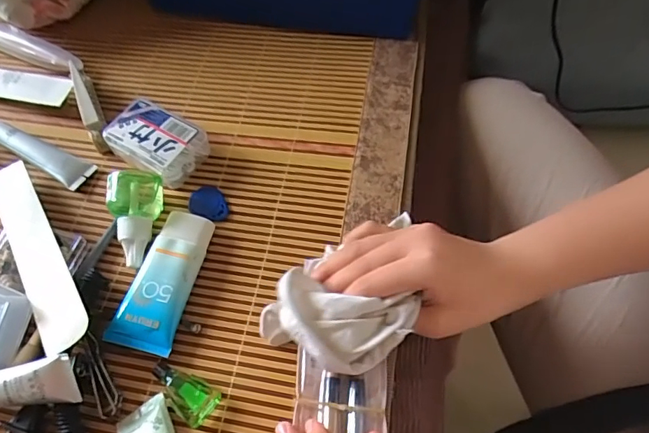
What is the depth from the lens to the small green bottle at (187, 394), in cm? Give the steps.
Edge pixels: (153, 368), (212, 413)
Actual span across the line of sight ≈ 5.1 cm
Span in the image = √((212 - 153)² + (413 - 368)²) = 74 px
Focal length ≈ 480 px
Distance from the camera = focal length · actual span / span in the image = 480 · 5.1 / 74 = 33.1 cm
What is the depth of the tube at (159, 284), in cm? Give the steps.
Edge pixels: (185, 212), (134, 349)
Actual span across the line of sight ≈ 11.4 cm
Span in the image = √((185 - 134)² + (349 - 212)²) = 146 px
Distance from the camera = focal length · actual span / span in the image = 480 · 11.4 / 146 = 37.5 cm
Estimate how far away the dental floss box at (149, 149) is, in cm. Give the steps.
Edge pixels: (116, 116), (198, 166)
Actual span across the line of sight ≈ 8.9 cm
Span in the image = √((198 - 116)² + (166 - 116)²) = 96 px
Distance from the camera = focal length · actual span / span in the image = 480 · 8.9 / 96 = 44.5 cm
